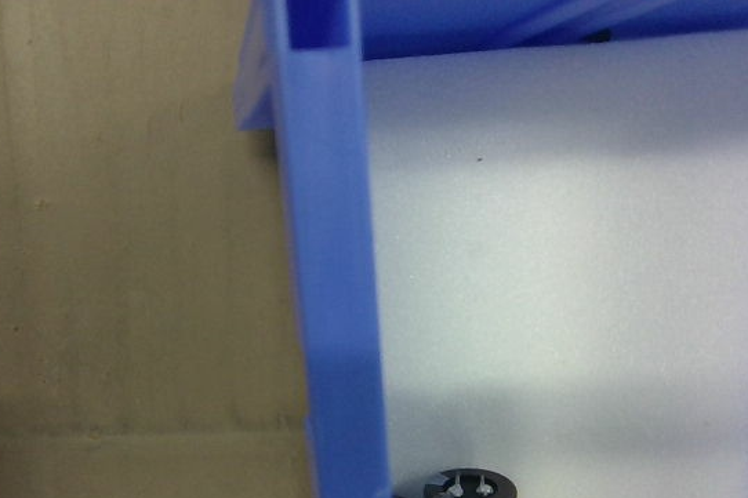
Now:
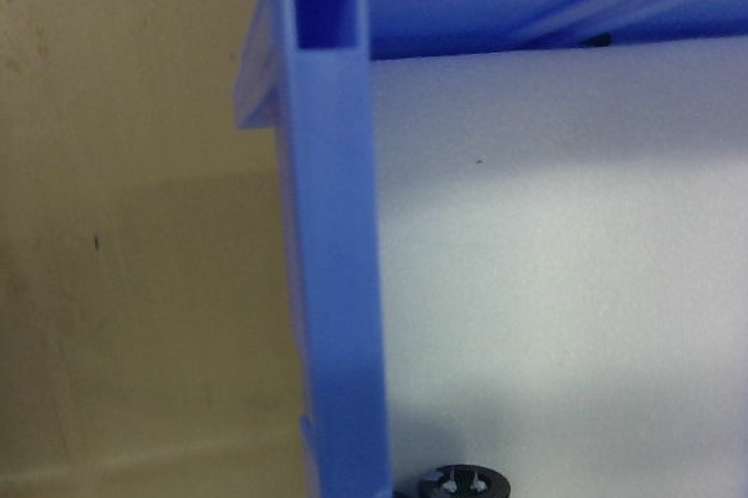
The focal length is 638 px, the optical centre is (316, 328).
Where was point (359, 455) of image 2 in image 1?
moved
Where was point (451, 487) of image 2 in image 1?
moved
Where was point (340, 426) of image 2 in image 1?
moved
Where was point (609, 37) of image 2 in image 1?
moved
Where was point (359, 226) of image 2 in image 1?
moved
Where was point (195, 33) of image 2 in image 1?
out of view
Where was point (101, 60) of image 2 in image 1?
out of view
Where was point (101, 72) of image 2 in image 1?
out of view
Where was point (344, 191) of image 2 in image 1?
moved
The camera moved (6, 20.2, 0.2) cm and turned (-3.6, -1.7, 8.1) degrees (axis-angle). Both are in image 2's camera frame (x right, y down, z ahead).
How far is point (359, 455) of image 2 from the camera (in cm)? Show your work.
Same point in image 1: it moved, so can't triangulate
Depth ≈ 9.5 cm
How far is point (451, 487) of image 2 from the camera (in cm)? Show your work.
Same point in image 1: it moved, so can't triangulate
Depth ≈ 19.7 cm
